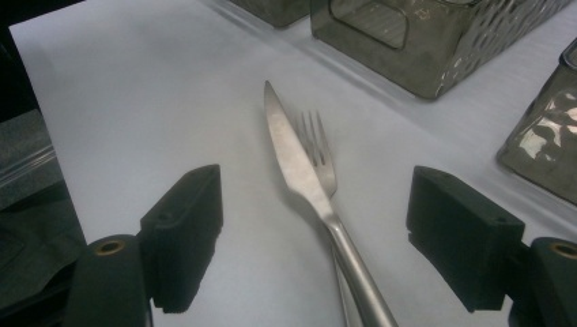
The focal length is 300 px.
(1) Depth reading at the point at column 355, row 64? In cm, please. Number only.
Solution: 27.3
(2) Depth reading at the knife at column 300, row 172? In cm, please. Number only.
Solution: 18.6
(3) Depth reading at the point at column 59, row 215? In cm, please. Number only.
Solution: 26.6
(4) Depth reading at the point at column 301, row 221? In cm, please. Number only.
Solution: 18.6
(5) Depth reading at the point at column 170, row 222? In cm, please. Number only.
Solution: 6.6
